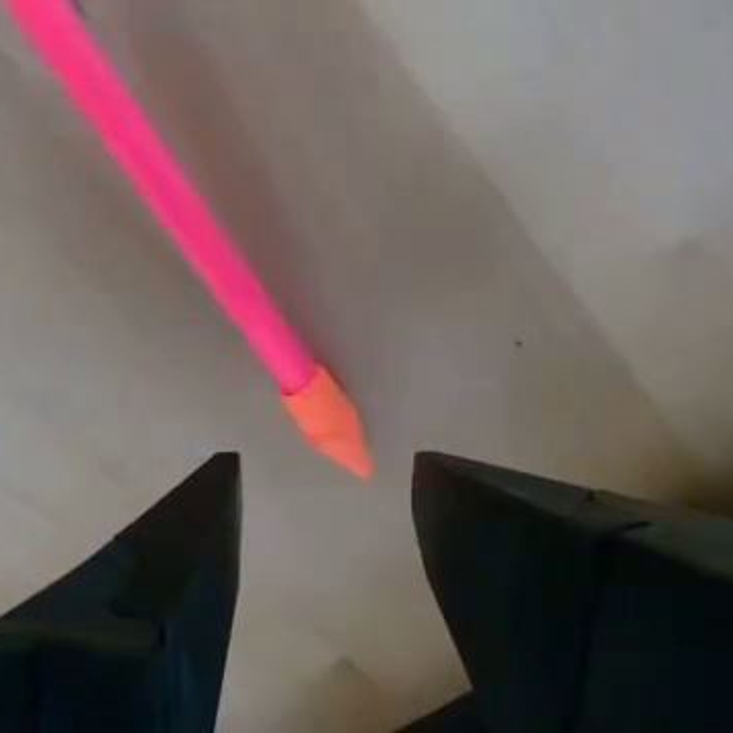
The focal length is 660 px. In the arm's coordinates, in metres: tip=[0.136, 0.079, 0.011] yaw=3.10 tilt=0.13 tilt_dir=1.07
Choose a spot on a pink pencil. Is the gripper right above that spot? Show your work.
Pink pencil: at (318, 406)
Going straight down, the gripper lands at: (344, 414)
Offset right in the image ~ -0.005 m
Offset up in the image ~ 0.003 m
Image right, in the arm's axes = (cos(yaw), sin(yaw)) = (cos(3.10), sin(3.10)) = (-0.999, 0.042)
Image up, in the arm's axes = (-sin(yaw), cos(yaw)) = (-0.042, -0.999)
Move = offset right * image right + offset up * image up = -0.005 * (-0.999, 0.042) + 0.003 * (-0.042, -0.999) = (0.005, -0.003) m
Goal = tip + move = (0.136, 0.079) + (0.005, -0.003) = (0.141, 0.076) m
Length of the move = sqrt(0.005**2 + (-0.003)**2) = 0.006 m
Lined up (within 0.02 m)? 0.006 < 0.02, so yes
